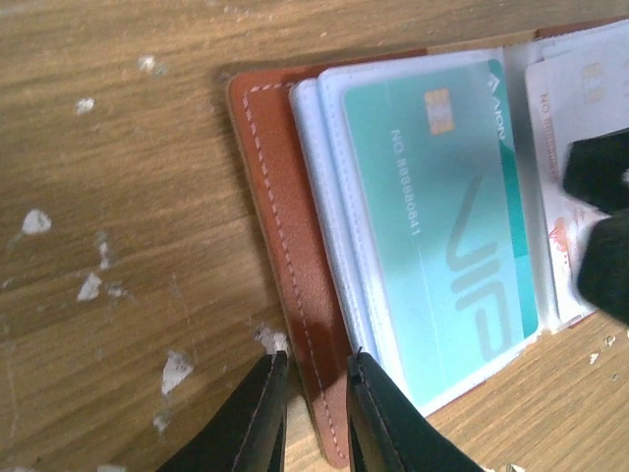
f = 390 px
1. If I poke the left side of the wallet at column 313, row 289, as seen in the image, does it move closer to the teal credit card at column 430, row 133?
yes
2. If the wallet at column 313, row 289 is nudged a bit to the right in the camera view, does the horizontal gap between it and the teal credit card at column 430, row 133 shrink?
yes
